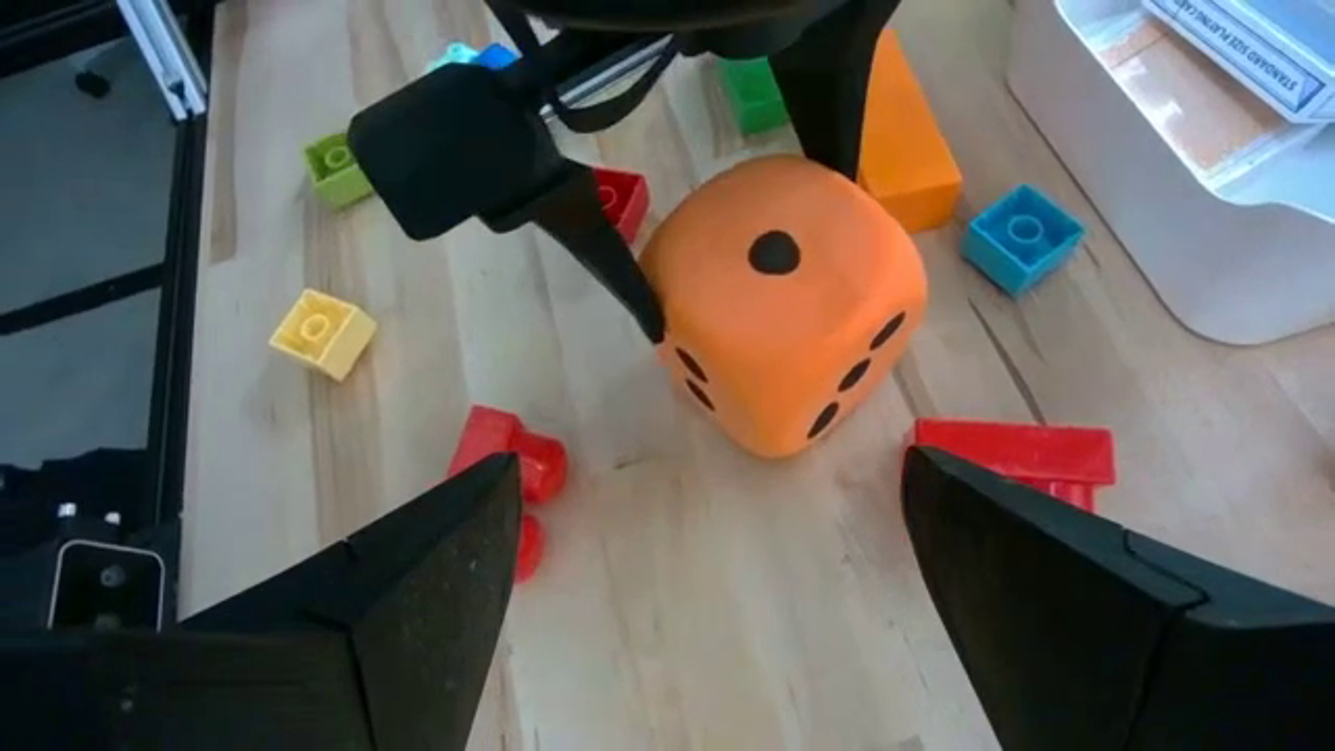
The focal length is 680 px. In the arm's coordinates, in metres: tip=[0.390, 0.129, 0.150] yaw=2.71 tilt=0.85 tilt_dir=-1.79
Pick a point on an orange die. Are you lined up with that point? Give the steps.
Orange die: at (789, 307)
Spot straight below the gripper: (792, 612)
Offset right in the image: about 0.011 m
Offset up in the image: about 0.080 m
Image right, in the arm's axes = (cos(yaw), sin(yaw)) = (cos(2.71), sin(2.71)) = (-0.908, 0.418)
Image up, in the arm's axes = (-sin(yaw), cos(yaw)) = (-0.418, -0.908)
Move = offset right * image right + offset up * image up = 0.011 * (-0.908, 0.418) + 0.080 * (-0.418, -0.908) = (-0.043, -0.068) m
New position = tip + move = (0.390, 0.129) + (-0.043, -0.068) = (0.347, 0.061) m
Distance to move = sqrt((-0.043)^2 + (-0.068)^2) = 0.080 m
Lined up (within 0.02 m)? 0.080 >= 0.02, so no
